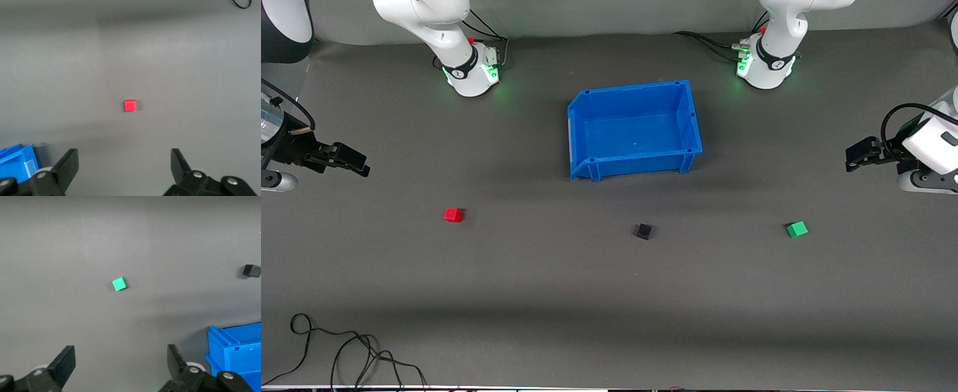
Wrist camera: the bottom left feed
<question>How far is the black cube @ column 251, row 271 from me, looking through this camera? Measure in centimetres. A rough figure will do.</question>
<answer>Approx. 51 centimetres</answer>
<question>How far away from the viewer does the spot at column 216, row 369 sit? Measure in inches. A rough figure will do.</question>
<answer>Approx. 20 inches</answer>
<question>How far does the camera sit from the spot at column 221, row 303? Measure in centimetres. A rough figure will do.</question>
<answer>Approx. 57 centimetres</answer>
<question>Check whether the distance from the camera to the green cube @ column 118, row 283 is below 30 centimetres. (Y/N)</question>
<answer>N</answer>
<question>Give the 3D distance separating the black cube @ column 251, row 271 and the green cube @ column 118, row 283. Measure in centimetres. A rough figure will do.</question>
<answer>Approx. 44 centimetres</answer>
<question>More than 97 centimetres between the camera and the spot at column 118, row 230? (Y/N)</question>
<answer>N</answer>
